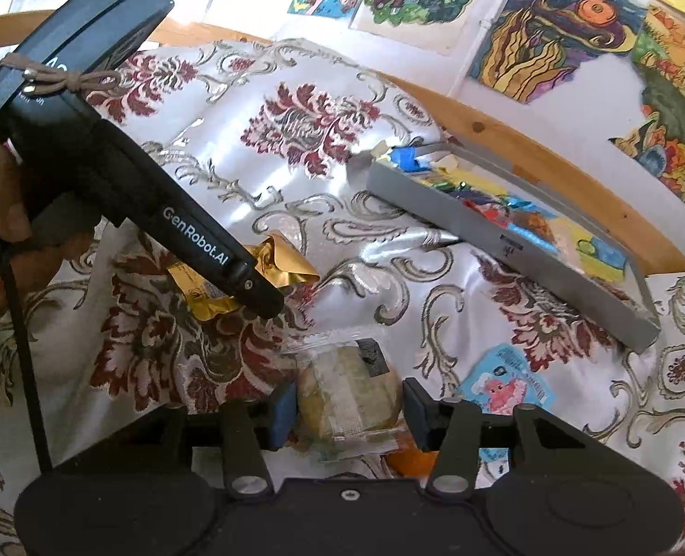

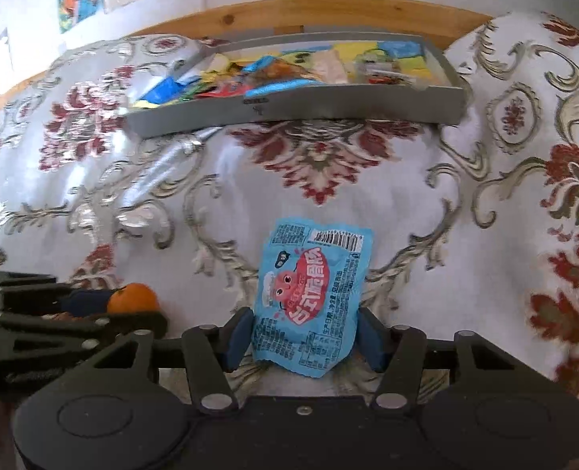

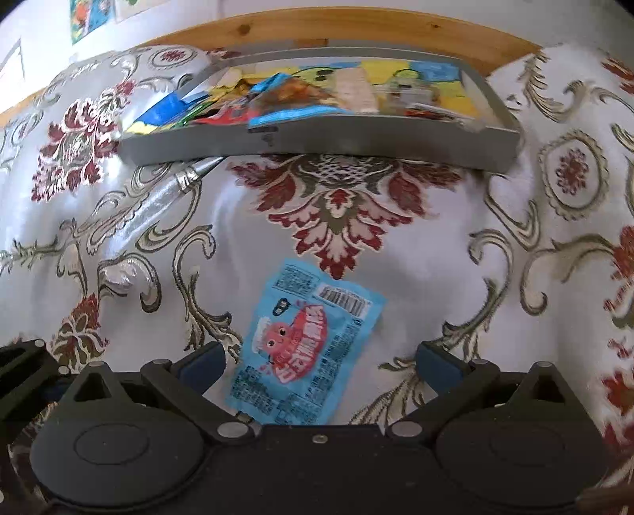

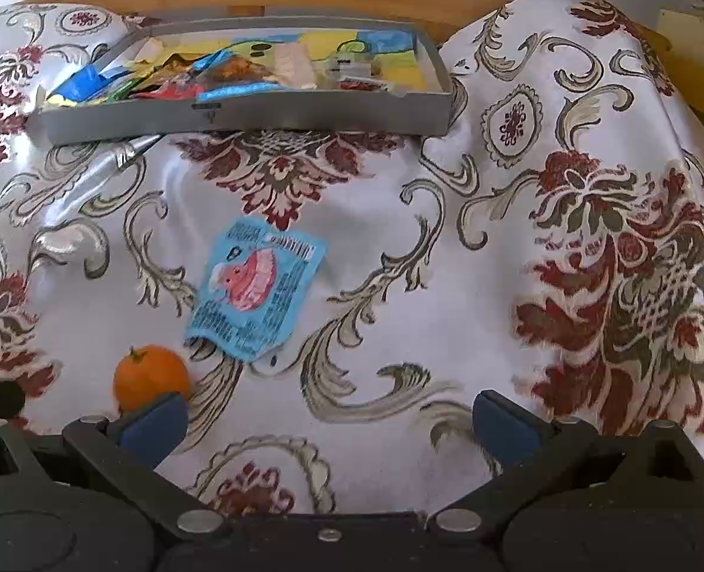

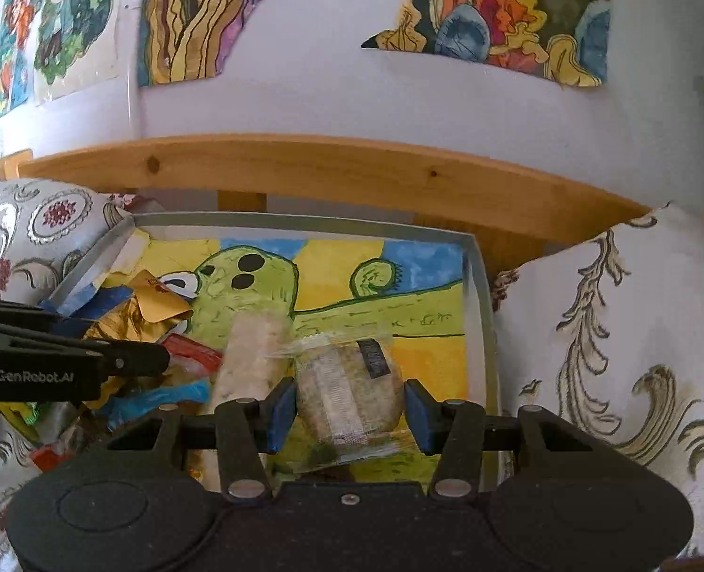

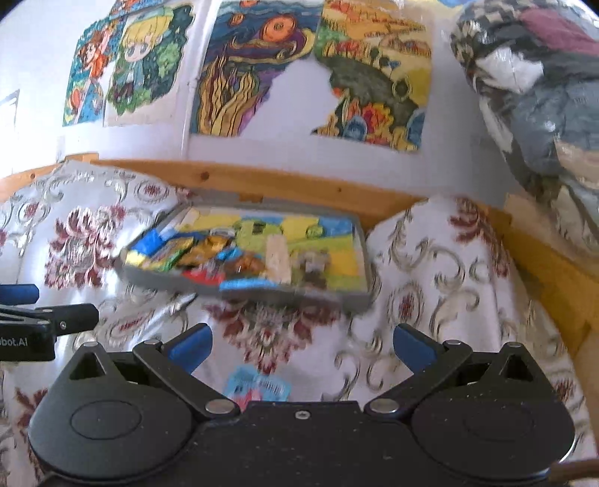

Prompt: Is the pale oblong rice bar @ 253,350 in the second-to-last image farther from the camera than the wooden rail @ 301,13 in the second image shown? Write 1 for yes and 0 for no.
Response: 0

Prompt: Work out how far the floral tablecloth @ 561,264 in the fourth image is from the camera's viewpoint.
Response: 20.2cm

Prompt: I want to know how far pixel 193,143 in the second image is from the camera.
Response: 26.7cm

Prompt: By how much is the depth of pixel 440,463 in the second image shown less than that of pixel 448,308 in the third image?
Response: 11.3cm

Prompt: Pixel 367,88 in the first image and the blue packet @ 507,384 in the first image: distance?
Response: 43.6cm

